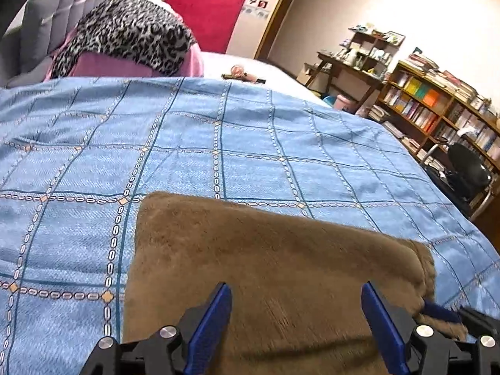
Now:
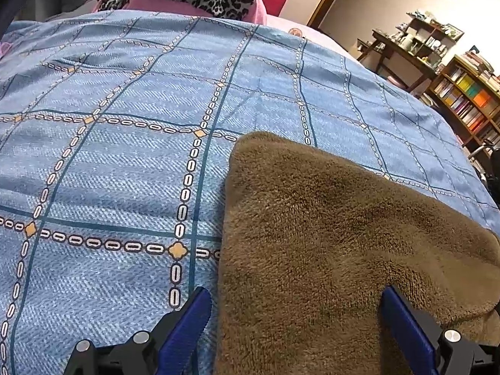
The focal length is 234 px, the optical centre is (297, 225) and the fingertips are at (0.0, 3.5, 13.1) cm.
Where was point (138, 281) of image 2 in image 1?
[84, 320]
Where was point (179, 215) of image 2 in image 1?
[108, 270]
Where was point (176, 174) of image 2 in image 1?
[105, 238]
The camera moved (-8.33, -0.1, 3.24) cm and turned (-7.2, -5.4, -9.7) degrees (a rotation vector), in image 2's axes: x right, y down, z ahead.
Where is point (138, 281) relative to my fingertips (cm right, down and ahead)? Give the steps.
Match in image 1: (84, 320)
Lens distortion: too large to triangulate
Estimated depth: about 11.6 cm
Right of the camera: about -9.7 cm
Down from the camera: about 3.5 cm
Offset = (right, down, depth) - fingertips = (-9.7, 3.5, 11.6) - (0.0, 3.5, 13.1) = (-9.7, 0.0, -1.5) cm
Between the fingers? no
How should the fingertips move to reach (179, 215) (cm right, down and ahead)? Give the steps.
Match in image 1: (108, 270)
Lens distortion: too large to triangulate
Estimated depth: about 15.1 cm
Right of the camera: about -8.4 cm
Down from the camera: about -0.7 cm
Offset = (right, down, depth) - fingertips = (-8.4, -0.7, 15.1) - (0.0, 3.5, 13.1) = (-8.4, -4.2, 2.0) cm
Between the fingers? no
